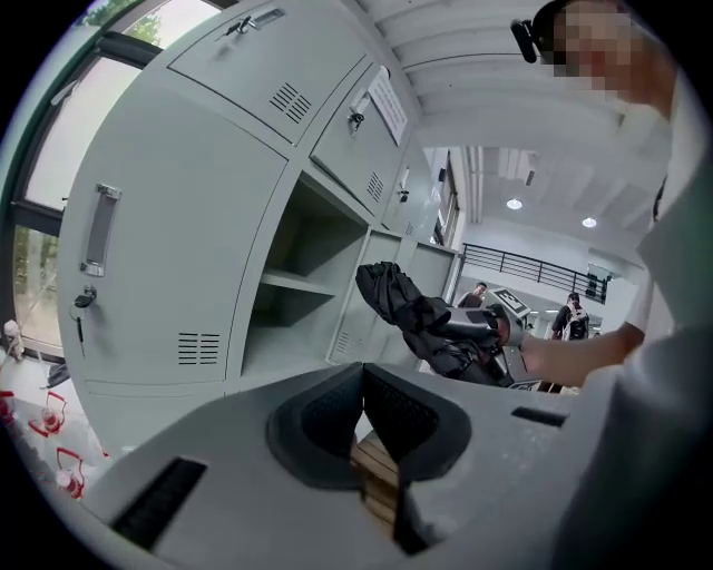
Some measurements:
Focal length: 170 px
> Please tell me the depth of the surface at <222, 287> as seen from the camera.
22 centimetres
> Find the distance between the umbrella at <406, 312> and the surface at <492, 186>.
614 centimetres
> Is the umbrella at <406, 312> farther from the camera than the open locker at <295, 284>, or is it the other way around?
the open locker
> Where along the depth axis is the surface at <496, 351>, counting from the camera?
18 centimetres
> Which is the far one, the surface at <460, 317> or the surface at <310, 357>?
the surface at <310, 357>
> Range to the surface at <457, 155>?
316 centimetres
